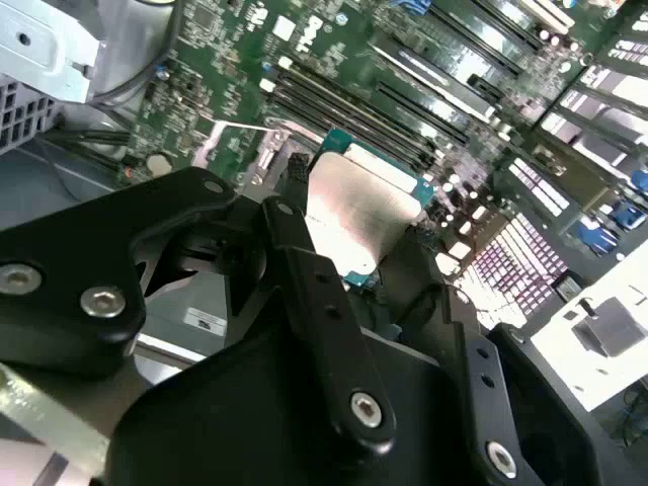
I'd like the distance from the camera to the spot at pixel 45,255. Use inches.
roughly 2.6 inches

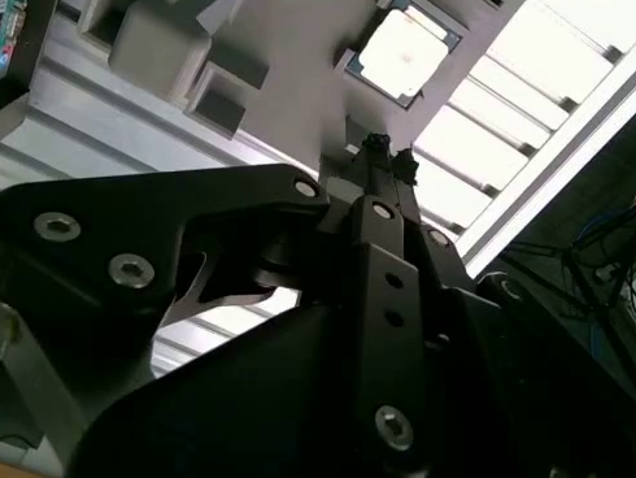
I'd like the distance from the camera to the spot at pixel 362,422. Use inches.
roughly 2.5 inches

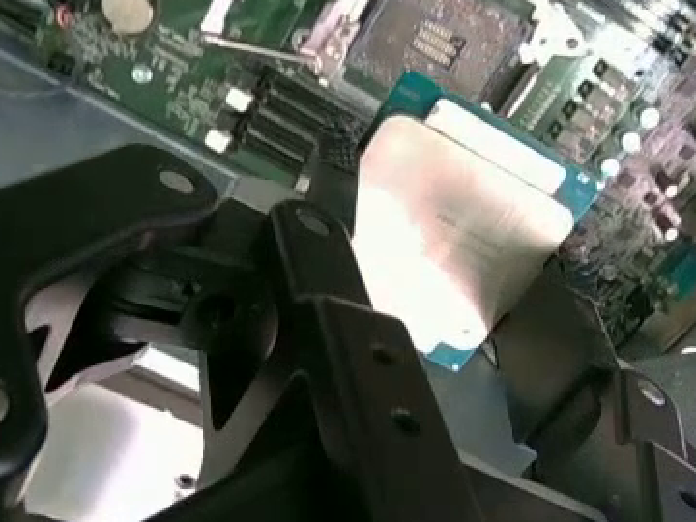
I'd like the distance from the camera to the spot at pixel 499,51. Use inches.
roughly 12.3 inches

